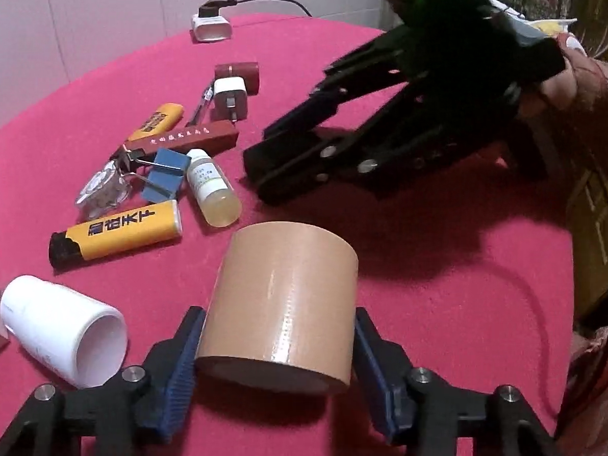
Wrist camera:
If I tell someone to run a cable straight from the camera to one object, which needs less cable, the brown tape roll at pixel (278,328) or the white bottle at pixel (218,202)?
The brown tape roll.
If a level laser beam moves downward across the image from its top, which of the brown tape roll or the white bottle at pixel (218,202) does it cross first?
The white bottle.
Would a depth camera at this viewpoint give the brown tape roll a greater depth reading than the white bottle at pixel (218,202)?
No.
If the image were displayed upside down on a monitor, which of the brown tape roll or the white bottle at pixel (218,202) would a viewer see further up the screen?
The brown tape roll.
